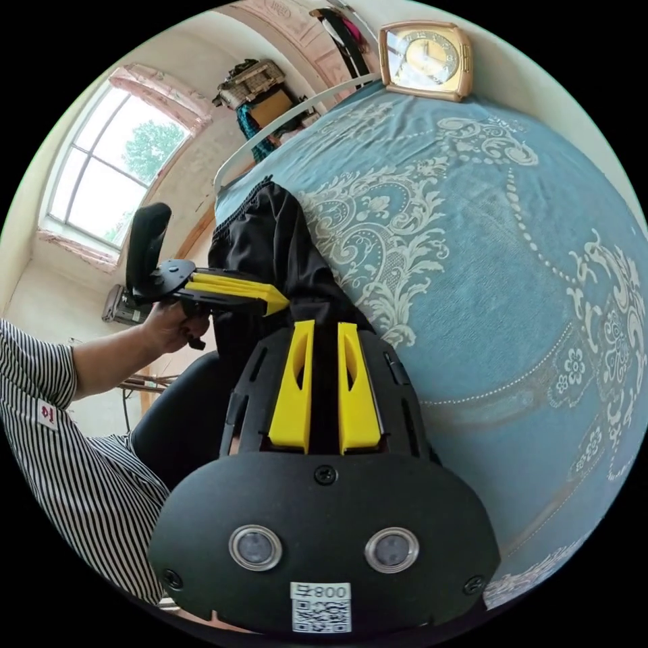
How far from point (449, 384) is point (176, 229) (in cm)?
377.2

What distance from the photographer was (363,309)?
0.230 meters

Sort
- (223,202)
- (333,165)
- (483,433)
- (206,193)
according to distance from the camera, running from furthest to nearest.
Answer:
(206,193) → (223,202) → (333,165) → (483,433)

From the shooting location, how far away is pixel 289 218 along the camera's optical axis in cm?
30.1

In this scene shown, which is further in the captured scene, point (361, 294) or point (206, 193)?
point (206, 193)

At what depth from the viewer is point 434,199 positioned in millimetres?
212

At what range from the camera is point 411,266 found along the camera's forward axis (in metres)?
0.212

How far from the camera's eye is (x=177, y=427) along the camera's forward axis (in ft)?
0.866

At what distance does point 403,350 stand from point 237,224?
1.286 feet

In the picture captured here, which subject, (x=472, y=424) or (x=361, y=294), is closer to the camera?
(x=472, y=424)

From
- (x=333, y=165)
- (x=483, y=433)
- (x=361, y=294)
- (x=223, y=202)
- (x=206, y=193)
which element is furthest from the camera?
(x=206, y=193)

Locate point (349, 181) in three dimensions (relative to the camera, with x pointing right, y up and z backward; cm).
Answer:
(4.2, 28.5, -29.9)

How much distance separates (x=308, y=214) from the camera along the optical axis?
32.6 centimetres

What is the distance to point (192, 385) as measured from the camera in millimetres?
300

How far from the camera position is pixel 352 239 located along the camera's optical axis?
26.3 centimetres

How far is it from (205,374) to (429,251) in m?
0.416

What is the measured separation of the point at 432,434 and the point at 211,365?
0.367m

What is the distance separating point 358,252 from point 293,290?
106 mm

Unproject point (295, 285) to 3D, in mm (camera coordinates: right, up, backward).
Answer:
(-43, 61, -253)

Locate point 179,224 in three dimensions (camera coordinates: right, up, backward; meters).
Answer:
(-2.415, 1.717, -2.243)

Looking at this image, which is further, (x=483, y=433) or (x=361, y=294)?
(x=361, y=294)

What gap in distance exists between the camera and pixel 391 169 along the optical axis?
26.0 centimetres

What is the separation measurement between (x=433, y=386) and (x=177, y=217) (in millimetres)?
3674
